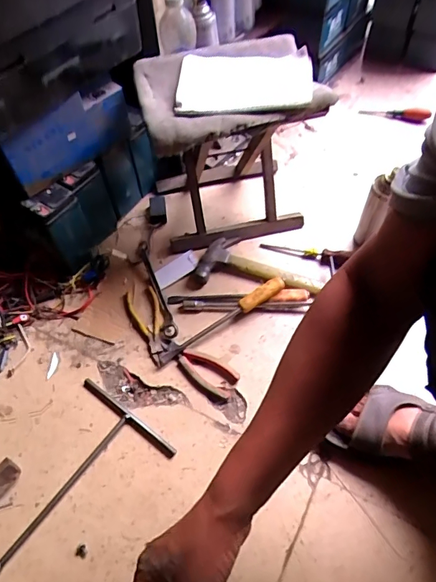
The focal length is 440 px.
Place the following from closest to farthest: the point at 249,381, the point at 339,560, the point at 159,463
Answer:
the point at 339,560 → the point at 159,463 → the point at 249,381

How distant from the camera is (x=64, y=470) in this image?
669 mm

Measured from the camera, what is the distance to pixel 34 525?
629 millimetres

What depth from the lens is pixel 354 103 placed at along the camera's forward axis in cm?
123.6

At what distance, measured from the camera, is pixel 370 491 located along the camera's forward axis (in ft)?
2.12

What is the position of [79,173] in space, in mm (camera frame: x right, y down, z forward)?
(-248, -210, 786)

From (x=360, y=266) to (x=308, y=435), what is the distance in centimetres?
16.5

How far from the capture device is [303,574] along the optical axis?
0.58 m

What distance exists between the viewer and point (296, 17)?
111.1 cm

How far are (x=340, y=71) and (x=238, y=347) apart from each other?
3.260ft

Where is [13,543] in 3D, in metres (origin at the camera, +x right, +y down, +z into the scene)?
(-0.290, 0.357, 0.622)

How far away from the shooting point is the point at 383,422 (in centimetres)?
63.5

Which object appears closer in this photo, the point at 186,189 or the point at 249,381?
the point at 249,381

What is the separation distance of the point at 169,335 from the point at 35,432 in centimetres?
26.6

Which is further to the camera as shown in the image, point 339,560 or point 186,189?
point 186,189

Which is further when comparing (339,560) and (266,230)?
(266,230)

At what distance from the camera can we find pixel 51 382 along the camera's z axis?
29.56 inches

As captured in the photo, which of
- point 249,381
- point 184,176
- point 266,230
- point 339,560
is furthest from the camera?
point 184,176

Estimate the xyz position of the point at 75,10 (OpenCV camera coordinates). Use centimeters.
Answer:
(-21.9, -42.9, 67.1)

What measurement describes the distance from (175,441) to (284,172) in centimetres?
69.0

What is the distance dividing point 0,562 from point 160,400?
306 millimetres

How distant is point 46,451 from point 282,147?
88.6 centimetres

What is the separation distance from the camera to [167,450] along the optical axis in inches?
26.77
